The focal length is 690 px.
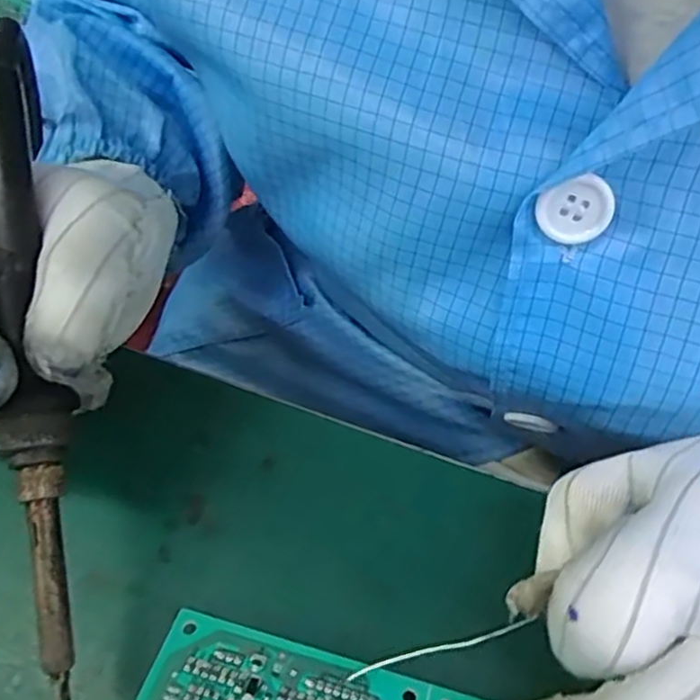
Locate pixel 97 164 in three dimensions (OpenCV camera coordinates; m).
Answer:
(-0.095, -0.070, 0.261)

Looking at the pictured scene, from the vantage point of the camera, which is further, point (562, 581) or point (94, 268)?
point (94, 268)

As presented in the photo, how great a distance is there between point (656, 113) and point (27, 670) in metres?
0.23

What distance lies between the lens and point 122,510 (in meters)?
0.23

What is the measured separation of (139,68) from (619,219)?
22.0 cm

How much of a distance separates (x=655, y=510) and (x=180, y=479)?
0.15m

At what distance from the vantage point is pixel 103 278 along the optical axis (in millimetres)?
190

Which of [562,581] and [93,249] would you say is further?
[93,249]

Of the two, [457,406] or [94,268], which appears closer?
[94,268]

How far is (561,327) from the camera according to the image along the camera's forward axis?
0.20 m

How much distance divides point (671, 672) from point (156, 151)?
10.01 inches

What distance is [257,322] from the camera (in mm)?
389

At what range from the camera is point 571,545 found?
183 mm

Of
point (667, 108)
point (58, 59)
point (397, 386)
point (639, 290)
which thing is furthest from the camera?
point (397, 386)

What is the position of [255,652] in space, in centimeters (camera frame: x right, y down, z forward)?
(-2.7, 8.6, 20.1)

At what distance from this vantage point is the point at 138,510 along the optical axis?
0.23 meters

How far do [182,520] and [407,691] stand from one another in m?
0.09

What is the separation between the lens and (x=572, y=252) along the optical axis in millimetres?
190

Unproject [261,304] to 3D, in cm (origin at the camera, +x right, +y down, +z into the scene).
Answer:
(-4.9, -2.5, 38.3)

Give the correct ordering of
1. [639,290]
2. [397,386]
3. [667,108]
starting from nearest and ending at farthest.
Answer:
[667,108], [639,290], [397,386]

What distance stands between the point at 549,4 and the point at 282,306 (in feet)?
0.74

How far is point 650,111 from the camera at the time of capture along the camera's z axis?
0.16m

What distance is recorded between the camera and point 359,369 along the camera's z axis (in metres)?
0.34
